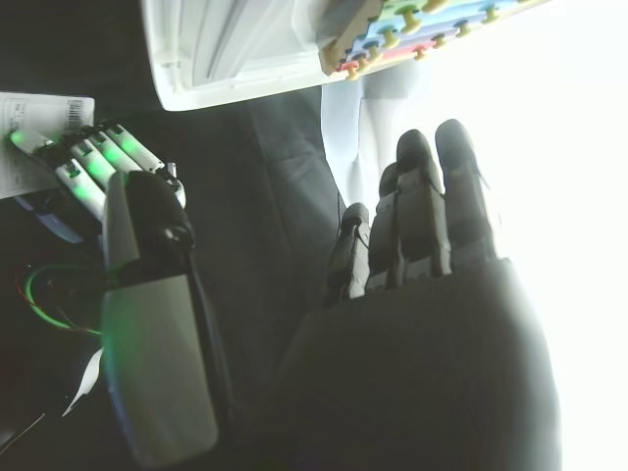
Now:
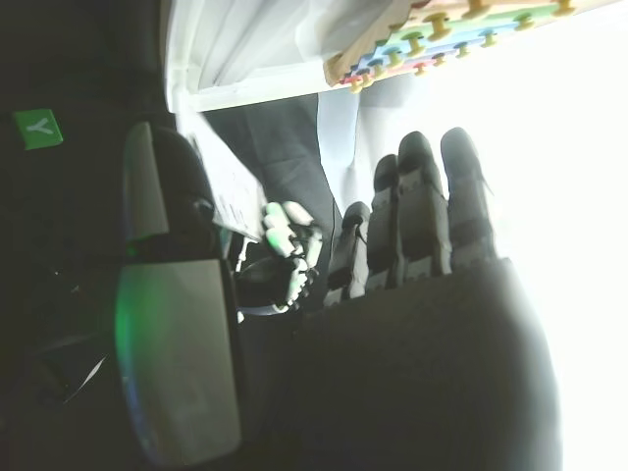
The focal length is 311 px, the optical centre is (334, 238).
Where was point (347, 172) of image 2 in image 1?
[353, 167]
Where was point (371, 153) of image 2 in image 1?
[376, 148]
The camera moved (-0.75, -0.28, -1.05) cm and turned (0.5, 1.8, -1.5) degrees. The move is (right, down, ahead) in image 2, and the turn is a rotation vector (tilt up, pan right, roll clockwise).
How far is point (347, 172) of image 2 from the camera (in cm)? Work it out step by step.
Match in image 1: (353, 167)
Lens distortion: small
Without the rotation = (353, 167) rotated by (-0.5, -1.8, 1.5) degrees = (345, 170)
Shift in x = 345 - 347 = -2 px, too small to triangulate
Depth ≈ 73.6 cm
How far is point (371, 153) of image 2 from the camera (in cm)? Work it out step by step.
Match in image 1: (376, 148)
Lens distortion: small
Without the rotation = (376, 148) rotated by (-0.5, -1.8, 1.5) degrees = (368, 152)
Shift in x = 368 - 371 = -3 px, too small to triangulate
Depth ≈ 70.1 cm
